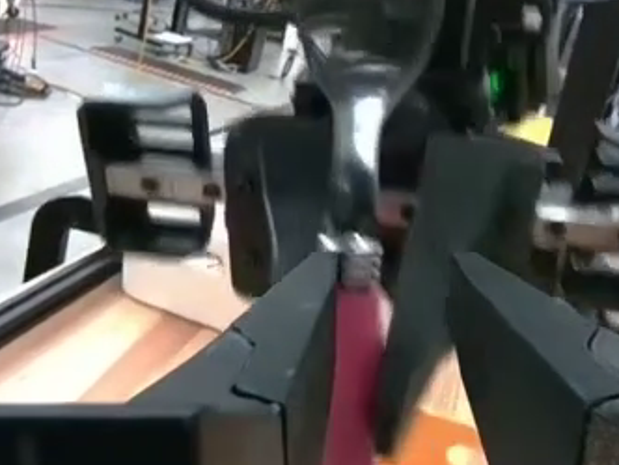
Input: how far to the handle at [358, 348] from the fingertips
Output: 1.7 cm
